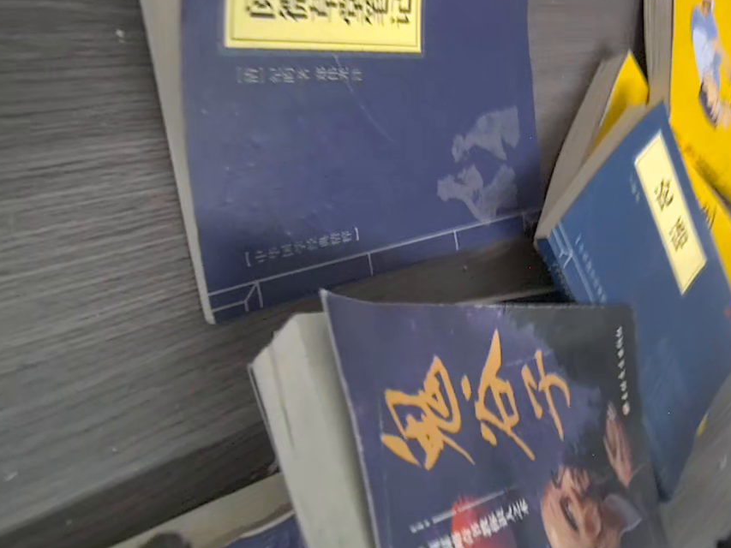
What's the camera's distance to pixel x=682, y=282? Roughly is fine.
About 0.34 metres.
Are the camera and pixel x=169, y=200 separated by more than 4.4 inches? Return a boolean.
True
